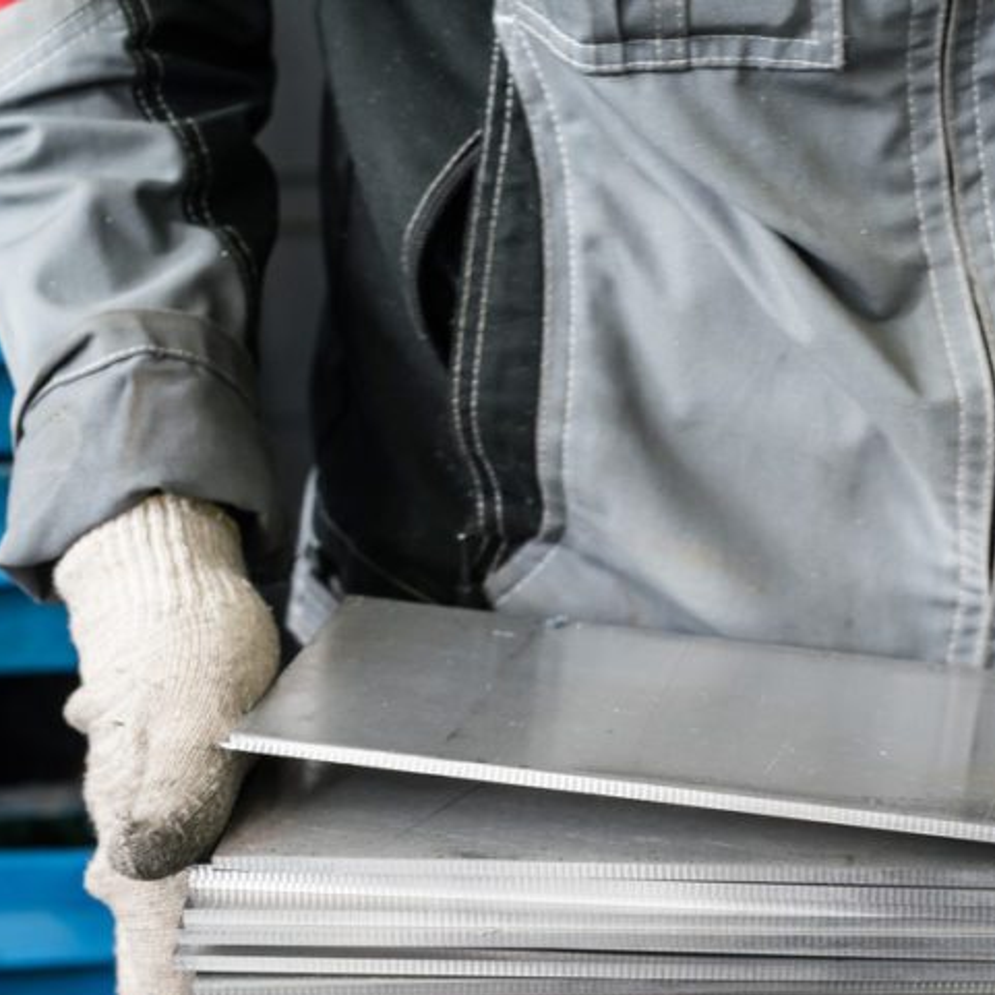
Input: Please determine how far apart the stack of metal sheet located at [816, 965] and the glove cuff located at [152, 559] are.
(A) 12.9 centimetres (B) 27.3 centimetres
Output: (B) 27.3 centimetres
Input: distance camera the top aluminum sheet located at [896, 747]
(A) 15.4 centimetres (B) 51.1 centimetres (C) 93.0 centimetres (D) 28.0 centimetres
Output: (C) 93.0 centimetres
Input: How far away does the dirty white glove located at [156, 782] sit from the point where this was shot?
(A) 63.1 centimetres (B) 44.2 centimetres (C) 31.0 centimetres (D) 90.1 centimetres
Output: (D) 90.1 centimetres
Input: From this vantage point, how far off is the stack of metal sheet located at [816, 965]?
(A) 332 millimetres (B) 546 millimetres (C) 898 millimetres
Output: (C) 898 millimetres
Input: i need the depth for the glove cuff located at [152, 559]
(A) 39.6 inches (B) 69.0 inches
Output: (A) 39.6 inches
